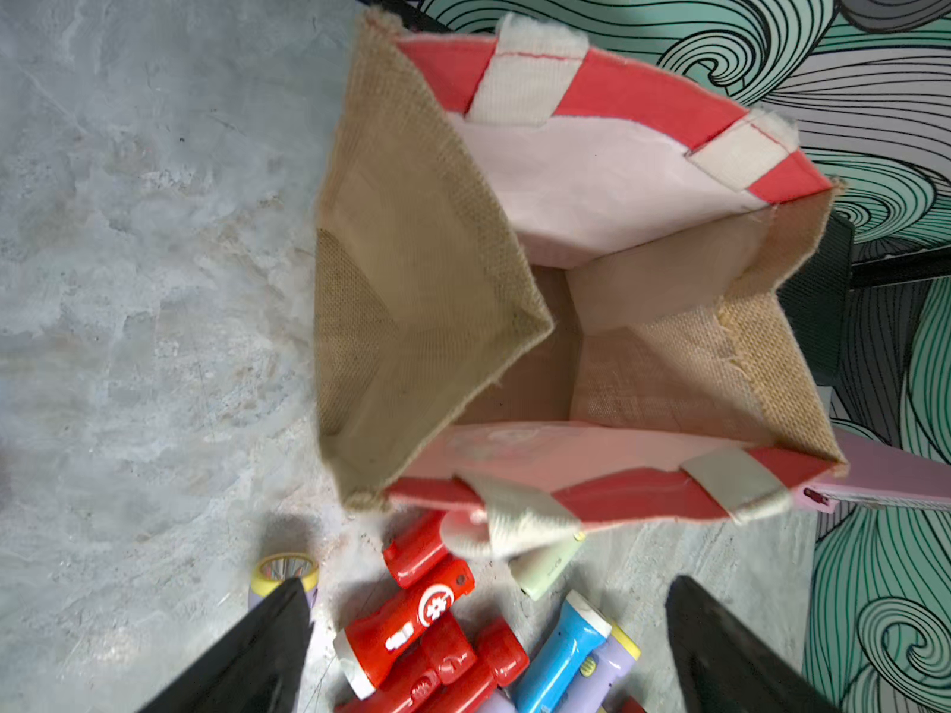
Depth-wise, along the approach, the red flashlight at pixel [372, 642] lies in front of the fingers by 12.0 centimeters.
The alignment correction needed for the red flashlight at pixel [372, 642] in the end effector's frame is 8.6 centimeters left and 22.8 centimeters down.
